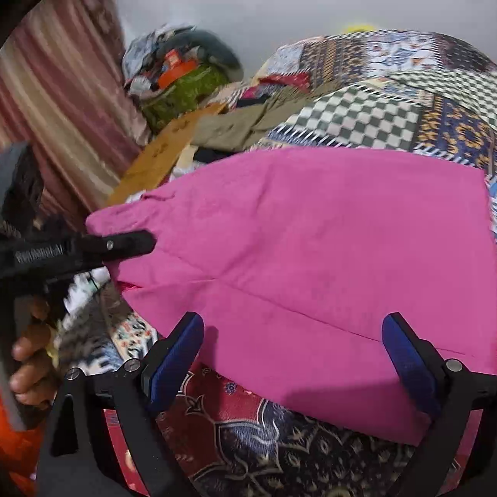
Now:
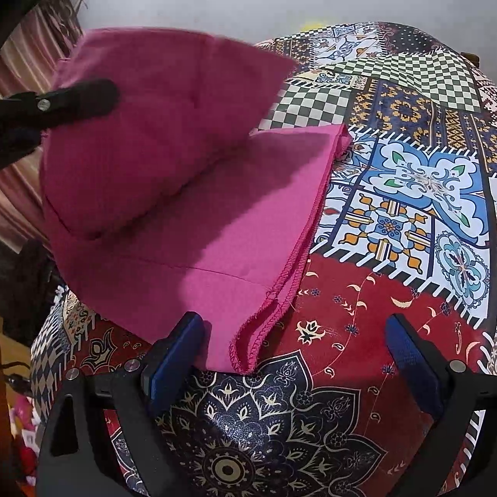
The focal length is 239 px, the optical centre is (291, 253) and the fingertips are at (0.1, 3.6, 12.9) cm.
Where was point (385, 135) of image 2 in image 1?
[452, 158]
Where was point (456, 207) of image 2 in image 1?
out of view
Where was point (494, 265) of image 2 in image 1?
out of view
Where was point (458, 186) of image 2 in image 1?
out of view
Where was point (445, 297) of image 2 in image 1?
out of view
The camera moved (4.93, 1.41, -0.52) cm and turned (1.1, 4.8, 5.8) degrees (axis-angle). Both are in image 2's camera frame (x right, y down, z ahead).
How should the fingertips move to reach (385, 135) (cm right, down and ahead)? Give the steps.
Match in image 1: (452, 158)
Lens distortion: too large to triangulate
Depth ≈ 25.0 cm
Right of the camera ≈ 11.5 cm
Down from the camera ≈ -14.4 cm
From the fingertips = (right, down, depth) − fingertips = (11.5, -14.4, 25.0) − (0.1, 3.6, 12.9) = (11.4, -18.0, 12.1) cm
Between the fingers? no
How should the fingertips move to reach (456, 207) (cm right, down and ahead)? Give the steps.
Match in image 1: out of view, so can't triangulate
Depth ≈ 18.9 cm
Right of the camera ≈ 16.0 cm
Down from the camera ≈ -4.4 cm
From the fingertips = (right, down, depth) − fingertips = (16.0, -4.4, 18.9) − (0.1, 3.6, 12.9) = (15.9, -8.0, 6.0) cm
Between the fingers? no
